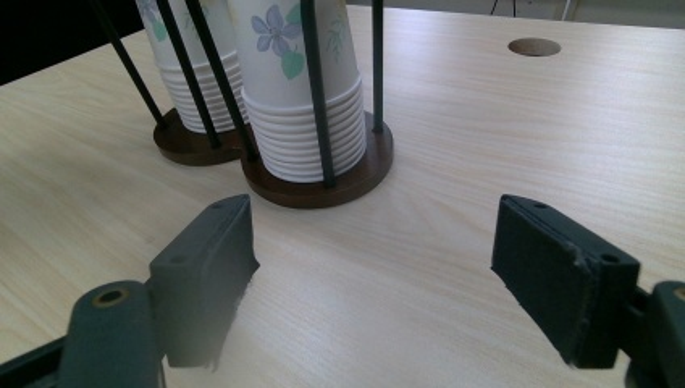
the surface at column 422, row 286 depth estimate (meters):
0.172
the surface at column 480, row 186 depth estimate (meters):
0.219
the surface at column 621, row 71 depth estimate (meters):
0.304
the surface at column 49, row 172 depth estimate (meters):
0.282
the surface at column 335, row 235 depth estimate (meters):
0.203
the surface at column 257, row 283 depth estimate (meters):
0.184
